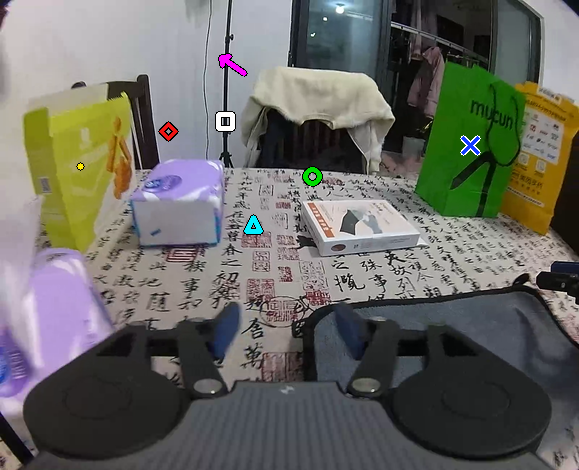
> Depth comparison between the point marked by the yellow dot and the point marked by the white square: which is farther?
The point marked by the white square
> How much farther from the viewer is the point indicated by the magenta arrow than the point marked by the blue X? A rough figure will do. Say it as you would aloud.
Eighty-six centimetres
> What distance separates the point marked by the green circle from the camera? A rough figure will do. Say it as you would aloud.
Fifty-one centimetres
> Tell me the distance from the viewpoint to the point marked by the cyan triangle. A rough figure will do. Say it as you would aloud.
Thirty-four centimetres
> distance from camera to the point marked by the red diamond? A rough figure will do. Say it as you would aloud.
One hundred eight centimetres
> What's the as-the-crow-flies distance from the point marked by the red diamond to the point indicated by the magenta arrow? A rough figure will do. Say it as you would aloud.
Fifty-six centimetres
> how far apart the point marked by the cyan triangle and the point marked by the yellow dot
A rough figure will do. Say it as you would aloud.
Twenty-three centimetres
